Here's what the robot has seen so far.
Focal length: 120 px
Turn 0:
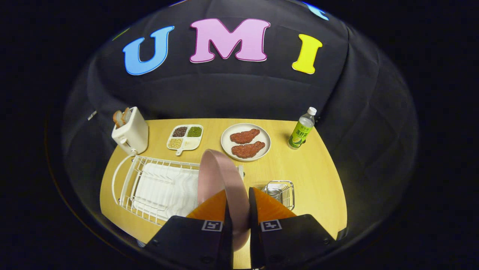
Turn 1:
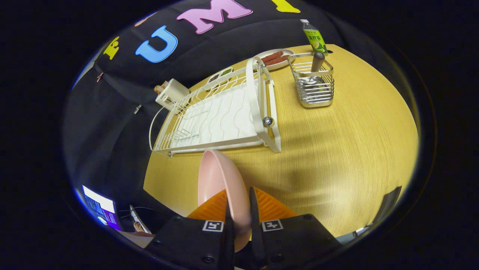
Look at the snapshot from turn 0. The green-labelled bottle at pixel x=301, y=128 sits 40 centimetres from the camera.
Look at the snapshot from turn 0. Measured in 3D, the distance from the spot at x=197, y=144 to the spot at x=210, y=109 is 26 centimetres.
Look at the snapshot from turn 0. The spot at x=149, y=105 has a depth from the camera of 53 centimetres.
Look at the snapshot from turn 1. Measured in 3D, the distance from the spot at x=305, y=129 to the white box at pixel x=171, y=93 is 58 centimetres.
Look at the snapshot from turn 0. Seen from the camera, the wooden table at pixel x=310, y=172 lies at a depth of 39 centimetres.
